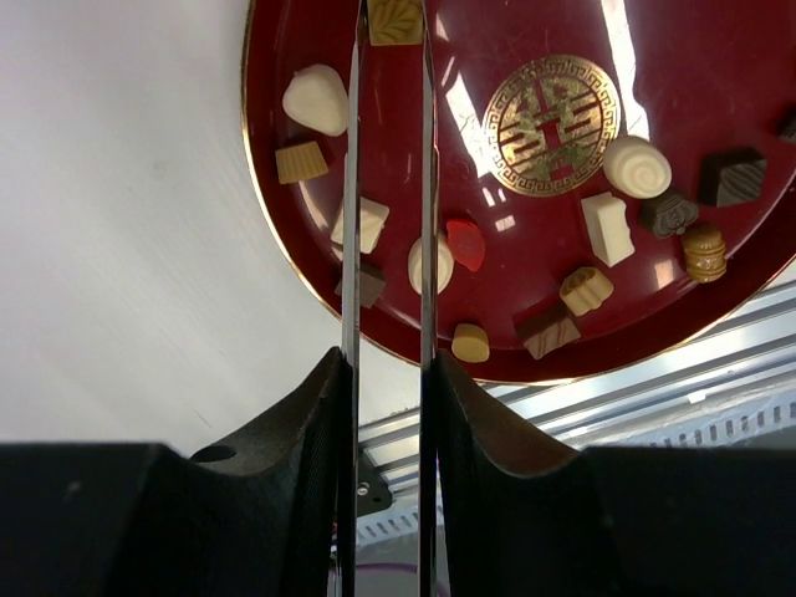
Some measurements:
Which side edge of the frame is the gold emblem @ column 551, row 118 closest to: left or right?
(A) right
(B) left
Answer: (A) right
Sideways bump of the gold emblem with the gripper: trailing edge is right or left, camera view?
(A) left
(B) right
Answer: (A) left
